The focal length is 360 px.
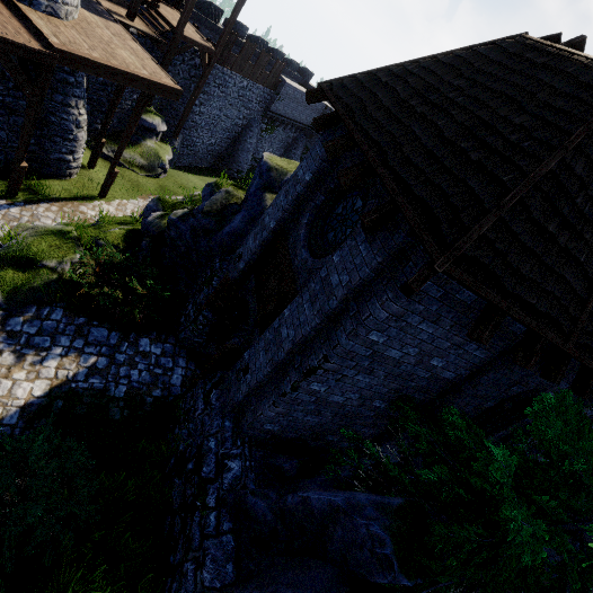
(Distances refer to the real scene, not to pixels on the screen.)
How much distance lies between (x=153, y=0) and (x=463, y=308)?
2328cm

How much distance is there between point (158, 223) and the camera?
12097 millimetres

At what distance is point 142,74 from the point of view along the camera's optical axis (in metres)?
14.0

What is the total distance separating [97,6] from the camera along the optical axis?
53.0ft

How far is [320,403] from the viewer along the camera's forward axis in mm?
6673

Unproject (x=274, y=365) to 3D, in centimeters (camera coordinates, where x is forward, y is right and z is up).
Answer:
(666, -38, -129)

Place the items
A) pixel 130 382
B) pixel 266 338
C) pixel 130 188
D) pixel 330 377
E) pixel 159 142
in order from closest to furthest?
pixel 330 377, pixel 266 338, pixel 130 382, pixel 130 188, pixel 159 142

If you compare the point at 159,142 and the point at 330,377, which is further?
the point at 159,142

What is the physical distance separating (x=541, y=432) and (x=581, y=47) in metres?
6.82

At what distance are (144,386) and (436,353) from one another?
7068 mm

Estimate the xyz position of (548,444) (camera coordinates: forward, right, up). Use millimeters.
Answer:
(4604, 3402, -2006)

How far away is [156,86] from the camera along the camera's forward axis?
14.6 metres

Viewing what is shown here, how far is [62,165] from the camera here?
16.1 metres

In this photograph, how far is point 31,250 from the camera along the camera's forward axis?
986 cm

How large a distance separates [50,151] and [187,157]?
1471cm

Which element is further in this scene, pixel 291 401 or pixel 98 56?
pixel 98 56

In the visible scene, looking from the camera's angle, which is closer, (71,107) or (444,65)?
(444,65)

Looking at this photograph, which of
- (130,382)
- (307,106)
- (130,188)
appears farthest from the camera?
(307,106)

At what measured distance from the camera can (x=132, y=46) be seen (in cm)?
1550

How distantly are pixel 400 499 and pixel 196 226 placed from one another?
30.4 ft

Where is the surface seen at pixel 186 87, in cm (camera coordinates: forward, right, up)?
(2405, -698, 1341)

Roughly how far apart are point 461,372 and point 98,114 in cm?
2110

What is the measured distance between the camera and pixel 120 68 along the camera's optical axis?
43.2 ft
